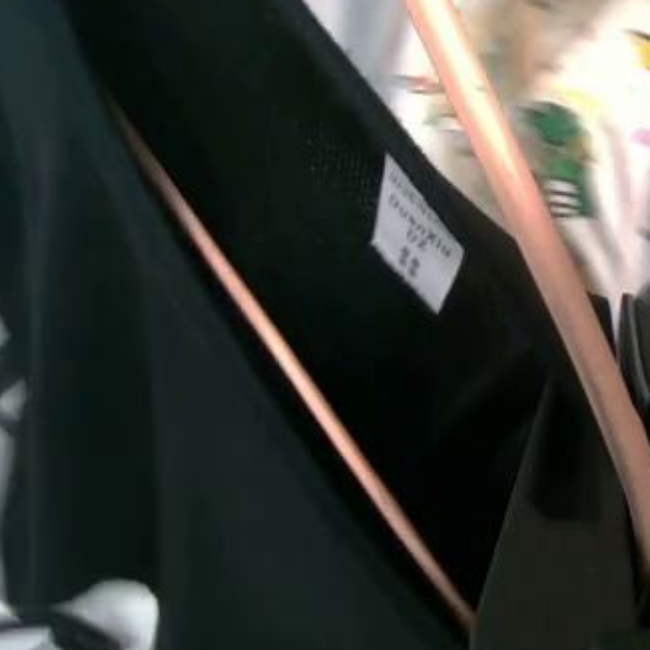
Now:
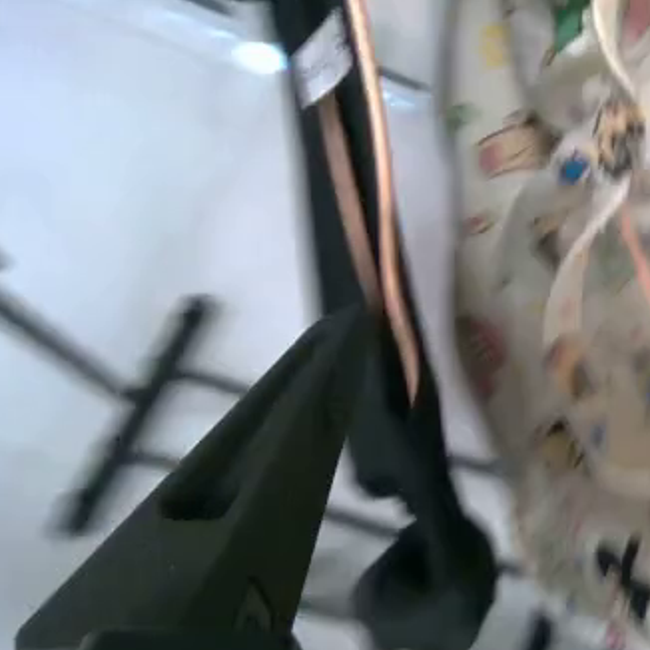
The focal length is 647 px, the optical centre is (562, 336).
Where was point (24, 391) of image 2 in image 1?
out of view
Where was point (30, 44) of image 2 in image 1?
out of view
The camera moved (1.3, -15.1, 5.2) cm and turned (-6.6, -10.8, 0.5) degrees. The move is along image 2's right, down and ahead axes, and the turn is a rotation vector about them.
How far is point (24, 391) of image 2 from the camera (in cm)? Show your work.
In image 1: out of view, so can't triangulate
Depth ~ 100.7 cm
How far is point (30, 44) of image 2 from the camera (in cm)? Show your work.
In image 1: out of view, so can't triangulate
Depth ~ 121.0 cm
